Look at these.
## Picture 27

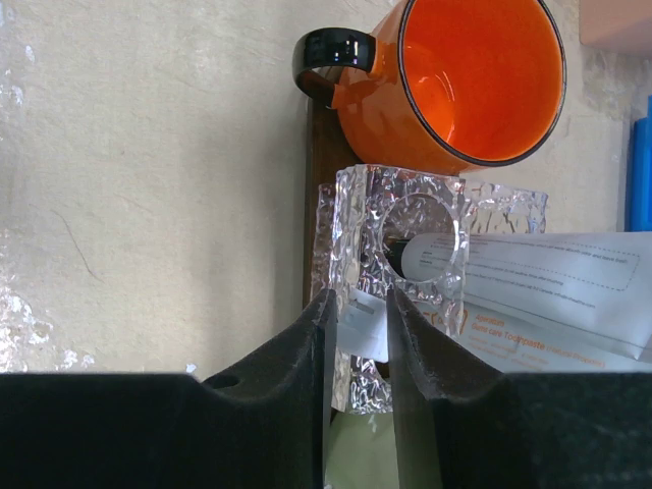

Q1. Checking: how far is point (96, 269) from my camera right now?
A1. about 24.0 cm

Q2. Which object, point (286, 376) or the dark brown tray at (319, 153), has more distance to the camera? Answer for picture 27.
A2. the dark brown tray at (319, 153)

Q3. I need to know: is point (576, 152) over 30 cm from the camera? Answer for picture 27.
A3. yes

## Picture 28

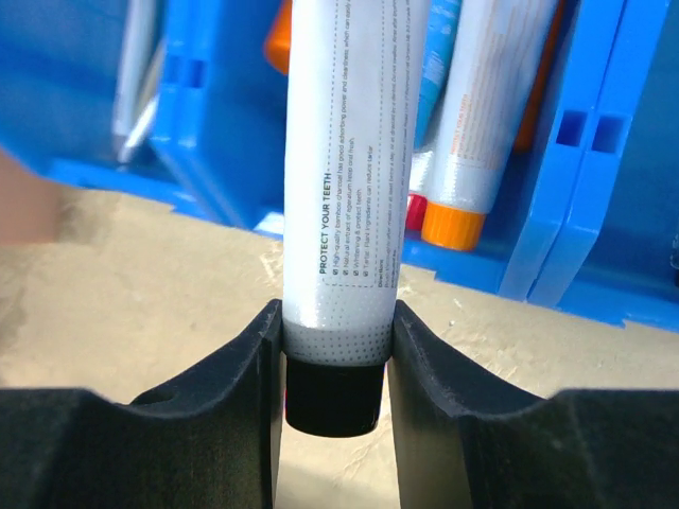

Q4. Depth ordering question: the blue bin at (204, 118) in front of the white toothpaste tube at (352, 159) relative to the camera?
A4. no

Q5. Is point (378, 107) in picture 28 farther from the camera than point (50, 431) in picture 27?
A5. yes

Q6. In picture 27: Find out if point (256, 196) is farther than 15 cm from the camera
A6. yes

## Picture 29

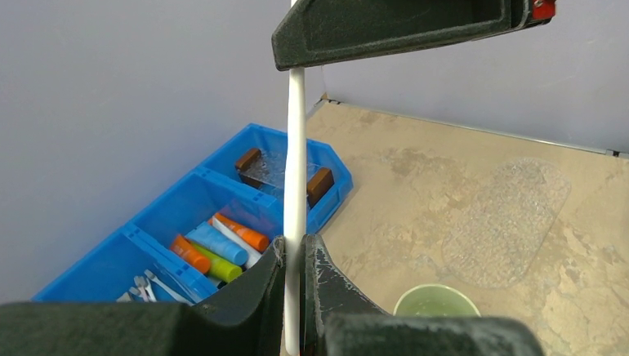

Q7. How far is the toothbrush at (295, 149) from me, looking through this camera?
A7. about 14.0 cm

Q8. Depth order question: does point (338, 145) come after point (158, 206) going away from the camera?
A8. yes

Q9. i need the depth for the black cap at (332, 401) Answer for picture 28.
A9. about 12.5 cm

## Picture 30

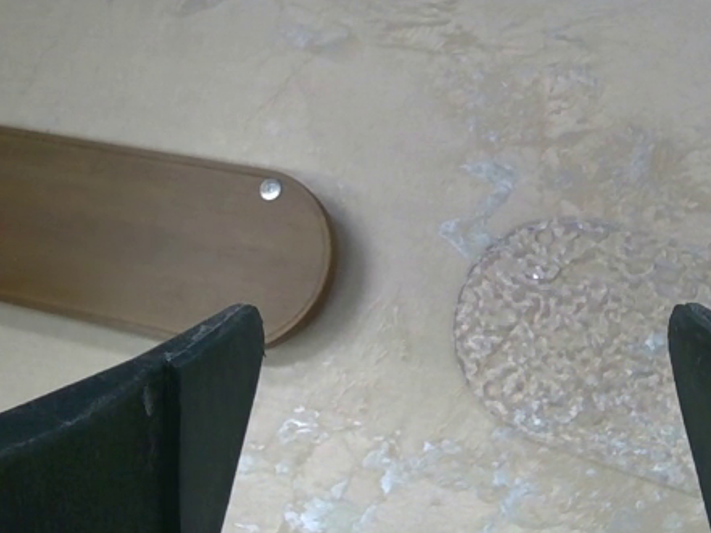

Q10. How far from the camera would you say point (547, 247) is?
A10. about 36.4 cm

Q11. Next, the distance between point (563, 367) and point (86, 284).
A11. about 26.1 cm

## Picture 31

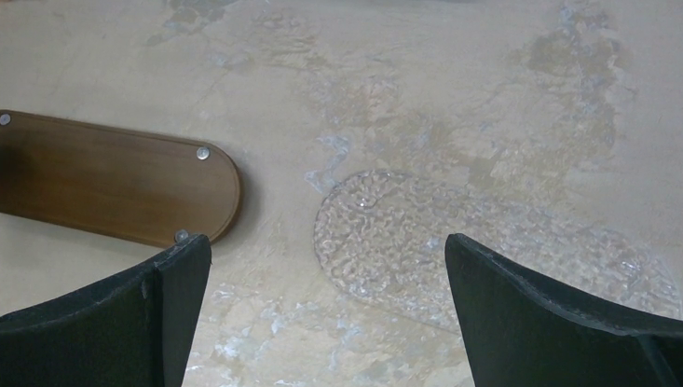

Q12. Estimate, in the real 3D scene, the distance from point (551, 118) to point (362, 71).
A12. about 17.7 cm

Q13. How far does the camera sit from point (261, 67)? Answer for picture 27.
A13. about 26.5 cm

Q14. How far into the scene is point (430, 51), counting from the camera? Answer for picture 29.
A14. about 73.4 cm

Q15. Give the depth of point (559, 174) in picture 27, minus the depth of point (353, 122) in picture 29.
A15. -49.5 cm

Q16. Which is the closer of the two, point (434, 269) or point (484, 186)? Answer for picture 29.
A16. point (434, 269)

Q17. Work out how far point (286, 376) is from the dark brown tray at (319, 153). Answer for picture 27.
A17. about 18.6 cm

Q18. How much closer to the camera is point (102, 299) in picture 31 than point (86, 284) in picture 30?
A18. 32.6 cm

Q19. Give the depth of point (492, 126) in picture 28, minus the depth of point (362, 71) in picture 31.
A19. -19.3 cm

